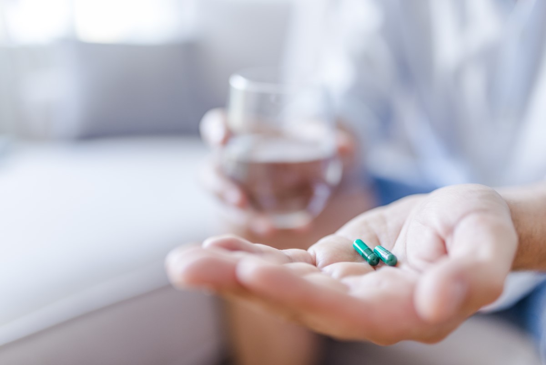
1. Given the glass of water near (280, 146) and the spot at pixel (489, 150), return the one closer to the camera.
The glass of water near (280, 146)
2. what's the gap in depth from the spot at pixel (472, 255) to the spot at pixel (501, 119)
About 24 cm
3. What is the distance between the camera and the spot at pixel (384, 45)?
About 63 cm
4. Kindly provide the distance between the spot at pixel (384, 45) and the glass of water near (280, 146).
About 24 cm
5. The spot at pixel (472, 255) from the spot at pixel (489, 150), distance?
About 28 cm
